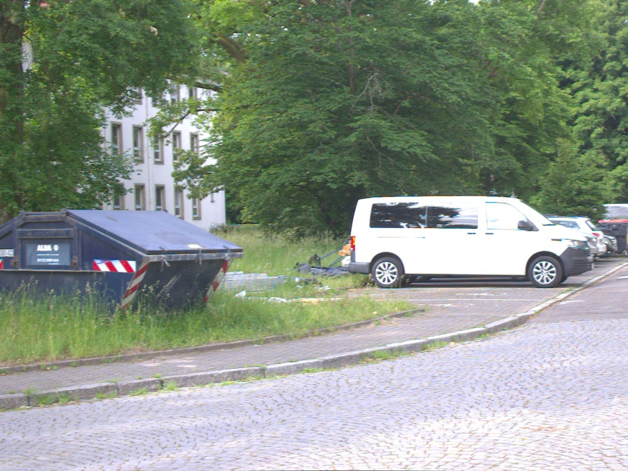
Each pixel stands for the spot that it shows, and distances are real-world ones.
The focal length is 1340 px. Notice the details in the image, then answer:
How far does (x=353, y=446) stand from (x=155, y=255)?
7.59 meters

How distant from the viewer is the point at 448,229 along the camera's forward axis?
2868 cm

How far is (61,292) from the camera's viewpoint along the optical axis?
1506 cm

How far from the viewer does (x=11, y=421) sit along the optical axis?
11171 millimetres

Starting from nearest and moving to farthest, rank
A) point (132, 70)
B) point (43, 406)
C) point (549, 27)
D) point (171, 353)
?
point (43, 406) → point (171, 353) → point (132, 70) → point (549, 27)

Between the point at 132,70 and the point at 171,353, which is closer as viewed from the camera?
the point at 171,353

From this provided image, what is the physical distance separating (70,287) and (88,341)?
6.03 feet

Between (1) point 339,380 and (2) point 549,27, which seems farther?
(2) point 549,27

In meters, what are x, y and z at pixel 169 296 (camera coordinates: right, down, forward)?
(-1.77, 0.74, 16.56)

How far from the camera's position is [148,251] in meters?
16.0

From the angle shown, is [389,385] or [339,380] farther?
[339,380]

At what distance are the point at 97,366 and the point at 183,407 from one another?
3.53m

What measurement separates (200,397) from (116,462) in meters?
3.69

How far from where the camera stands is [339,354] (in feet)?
50.5

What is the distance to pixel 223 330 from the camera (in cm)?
1651

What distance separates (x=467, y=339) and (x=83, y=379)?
5.48m

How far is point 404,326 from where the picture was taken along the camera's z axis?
1864 cm

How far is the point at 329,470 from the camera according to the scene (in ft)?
26.4

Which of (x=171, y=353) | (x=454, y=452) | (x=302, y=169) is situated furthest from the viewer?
(x=302, y=169)

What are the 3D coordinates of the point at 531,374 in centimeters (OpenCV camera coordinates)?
(204, 129, 1258)

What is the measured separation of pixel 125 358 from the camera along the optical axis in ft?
49.1

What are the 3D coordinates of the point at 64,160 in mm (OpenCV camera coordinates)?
(-6308, -1878, 34186)

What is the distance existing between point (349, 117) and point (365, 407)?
37.0 metres
